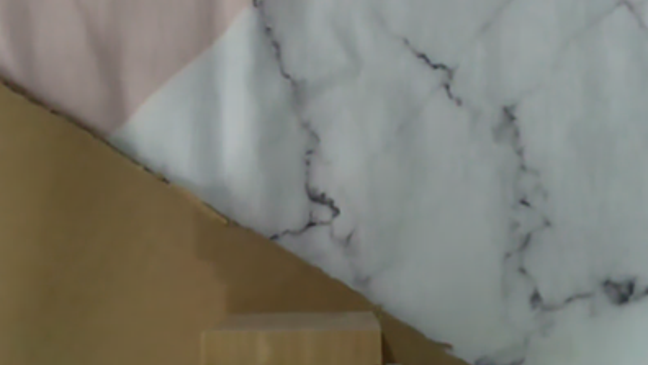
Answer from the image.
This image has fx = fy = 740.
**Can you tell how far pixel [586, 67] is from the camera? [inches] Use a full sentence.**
Pixel [586, 67] appears at a camera distance of 12.1 in.

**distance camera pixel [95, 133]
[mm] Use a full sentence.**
Along the camera's viewing axis, pixel [95, 133] is 310 mm out.

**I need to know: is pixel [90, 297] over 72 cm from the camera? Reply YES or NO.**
NO.

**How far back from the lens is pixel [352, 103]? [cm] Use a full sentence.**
Pixel [352, 103] lies at roughly 30.7 cm from the camera.

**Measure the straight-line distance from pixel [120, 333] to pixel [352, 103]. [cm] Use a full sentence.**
The Euclidean distance from pixel [120, 333] to pixel [352, 103] measures 13.3 cm.

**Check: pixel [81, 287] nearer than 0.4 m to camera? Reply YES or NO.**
YES.

